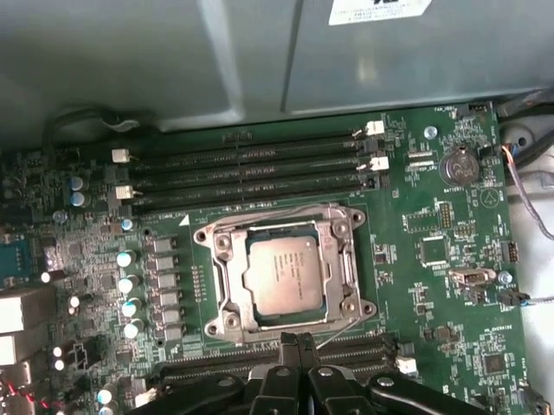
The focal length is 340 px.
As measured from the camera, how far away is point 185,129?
0.206m

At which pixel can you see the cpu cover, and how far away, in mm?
(227, 278), 199 mm

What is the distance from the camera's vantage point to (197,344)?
20.3 centimetres

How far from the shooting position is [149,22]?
0.103 metres

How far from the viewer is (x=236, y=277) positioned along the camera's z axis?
19.8 centimetres

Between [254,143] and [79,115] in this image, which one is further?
[254,143]

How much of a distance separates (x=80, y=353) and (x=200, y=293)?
0.073 m

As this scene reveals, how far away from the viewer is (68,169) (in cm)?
20.2

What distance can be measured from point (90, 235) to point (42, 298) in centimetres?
4.2

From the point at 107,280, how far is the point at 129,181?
6.1cm

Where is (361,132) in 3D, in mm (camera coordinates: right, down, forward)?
(49, -46, 198)

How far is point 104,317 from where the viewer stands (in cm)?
20.1

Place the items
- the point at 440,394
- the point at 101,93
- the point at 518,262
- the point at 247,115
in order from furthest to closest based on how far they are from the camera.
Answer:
the point at 518,262 > the point at 247,115 > the point at 101,93 > the point at 440,394

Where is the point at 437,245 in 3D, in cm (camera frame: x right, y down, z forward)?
(9.8, 2.1, 20.9)

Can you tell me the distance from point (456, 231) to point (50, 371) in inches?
10.12

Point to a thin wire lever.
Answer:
(286, 210)

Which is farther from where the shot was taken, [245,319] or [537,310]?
[537,310]

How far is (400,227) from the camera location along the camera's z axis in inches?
8.21

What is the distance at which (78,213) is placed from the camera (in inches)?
7.94
